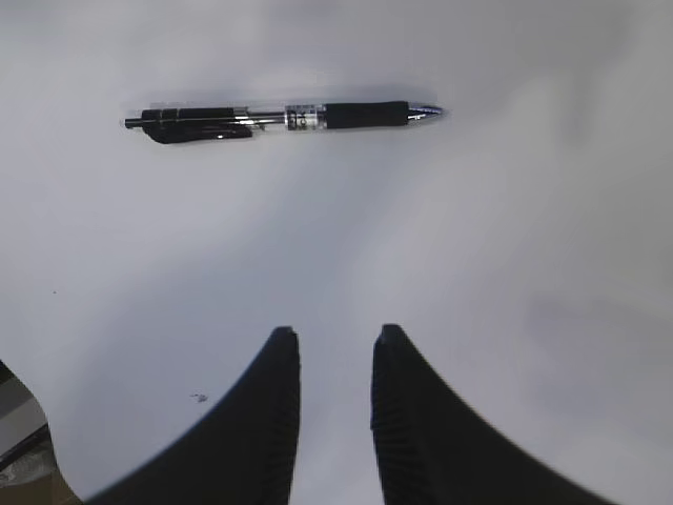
Is the pen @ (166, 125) at a distance of less than 10 centimetres from the tips of the gripper fingers? no
